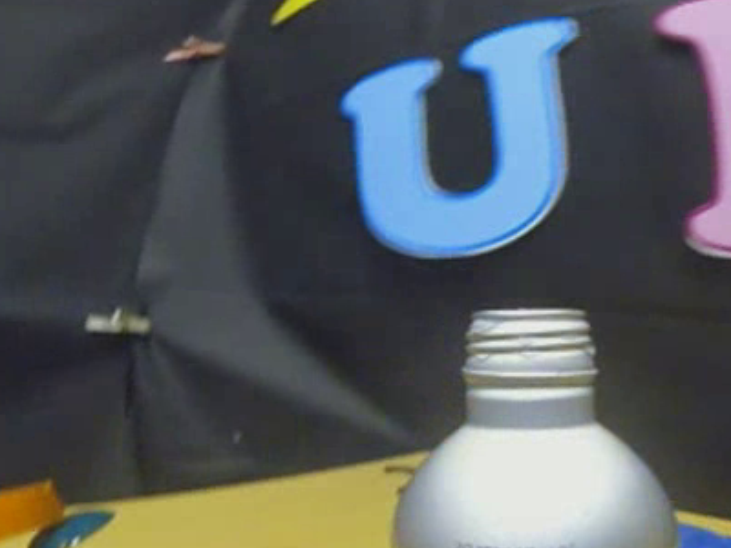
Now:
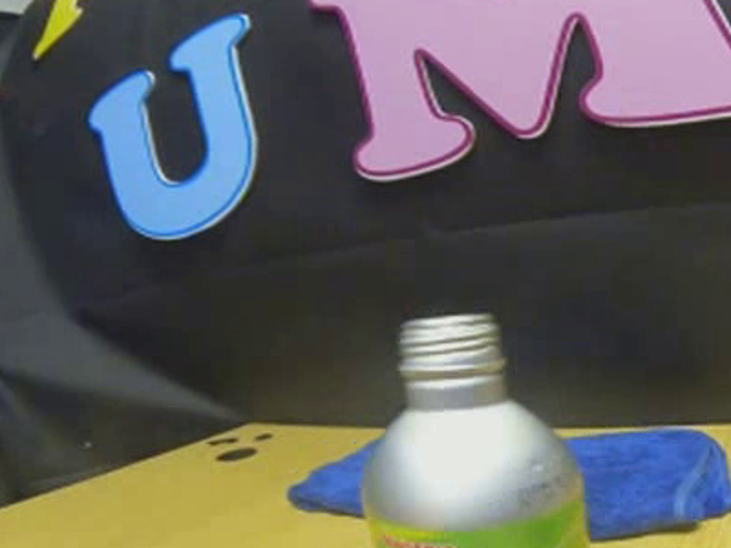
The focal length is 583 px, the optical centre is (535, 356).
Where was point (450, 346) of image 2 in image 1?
moved
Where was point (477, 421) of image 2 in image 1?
moved
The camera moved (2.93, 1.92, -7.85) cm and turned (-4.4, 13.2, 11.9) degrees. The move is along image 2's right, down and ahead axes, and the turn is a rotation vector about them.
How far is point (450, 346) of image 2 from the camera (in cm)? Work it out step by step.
Match in image 1: it moved, so can't triangulate
Depth by eye ≈ 15.9 cm
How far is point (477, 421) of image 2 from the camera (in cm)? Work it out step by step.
Match in image 1: it moved, so can't triangulate
Depth by eye ≈ 15.9 cm
